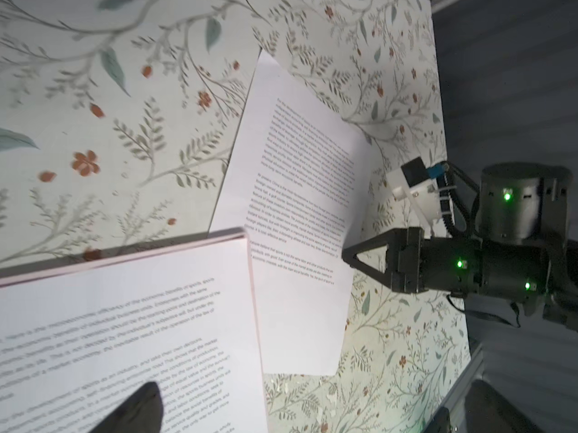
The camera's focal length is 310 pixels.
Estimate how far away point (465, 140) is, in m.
0.662
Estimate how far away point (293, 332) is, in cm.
34.0
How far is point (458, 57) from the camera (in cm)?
64.0
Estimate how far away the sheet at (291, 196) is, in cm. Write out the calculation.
Physical size ≈ 28.9 cm
Endpoints: (262, 362), (310, 91)
Size in pixels = √((310 − 262)² + (362 − 91)²) = 275 px
Distance from the camera = focal length × physical size ÷ size in pixels = 310 × 28.9 ÷ 275 = 32.6 cm
